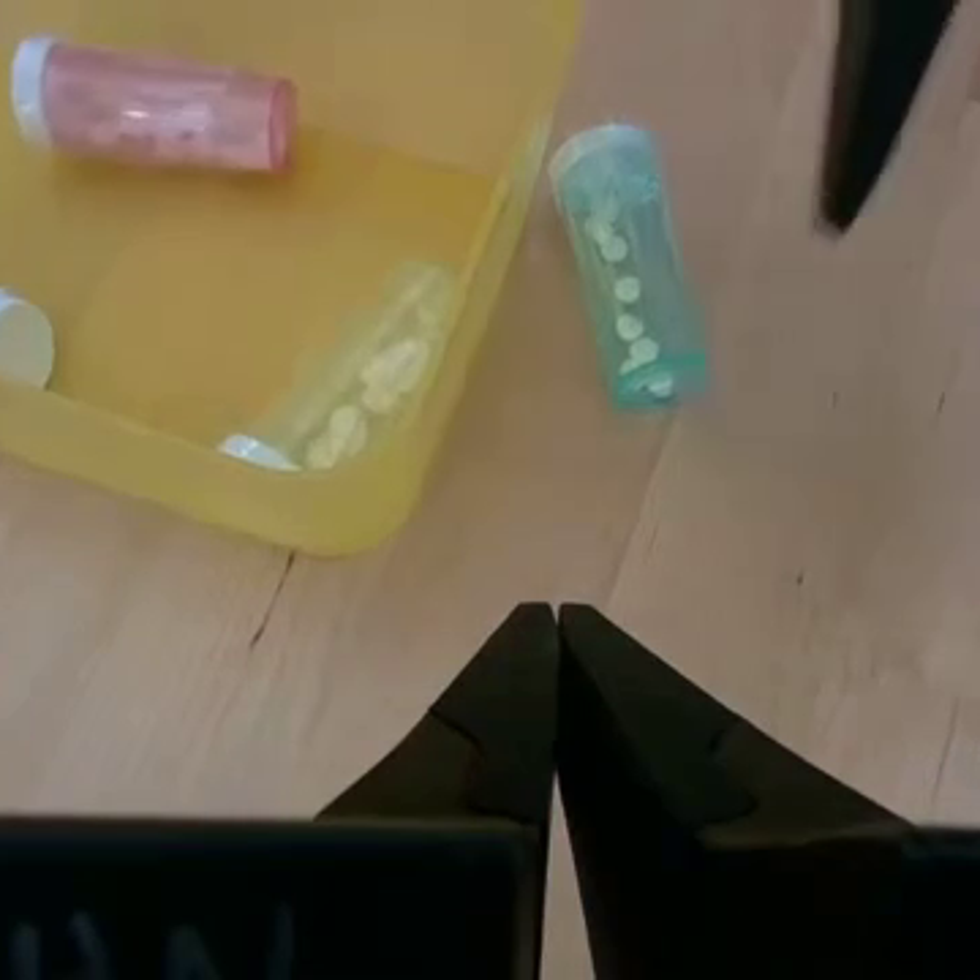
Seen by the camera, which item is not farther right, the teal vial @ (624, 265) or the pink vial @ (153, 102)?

The pink vial.

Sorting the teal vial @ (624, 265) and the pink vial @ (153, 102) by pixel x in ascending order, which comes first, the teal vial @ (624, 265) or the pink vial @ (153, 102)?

The pink vial.

